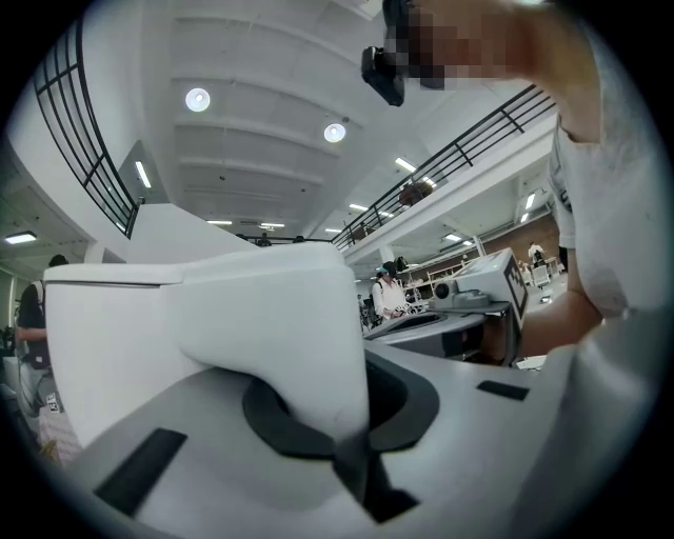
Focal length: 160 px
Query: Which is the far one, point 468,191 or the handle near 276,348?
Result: point 468,191
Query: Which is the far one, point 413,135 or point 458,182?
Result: point 413,135
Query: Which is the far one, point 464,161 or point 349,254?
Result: point 349,254
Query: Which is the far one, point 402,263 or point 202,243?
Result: point 402,263
